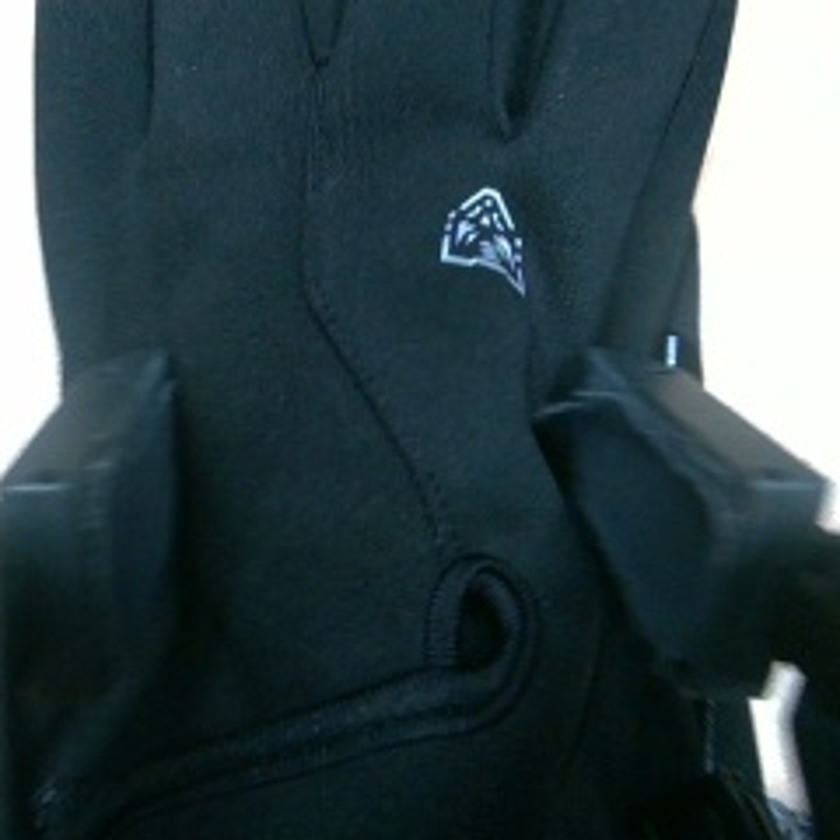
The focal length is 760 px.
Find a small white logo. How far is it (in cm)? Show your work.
Pixel: (477, 239)
Edge pixels: (442, 241), (519, 241)
Apparent size = 519 - 442 = 77 px
Actual size ≈ 1.1 cm
Distance from the camera = focal length × actual size / apparent size = 760 × 1.1 / 77 = 10.9 cm
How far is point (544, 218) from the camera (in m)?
0.102
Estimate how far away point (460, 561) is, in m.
0.091
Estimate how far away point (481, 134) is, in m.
0.101
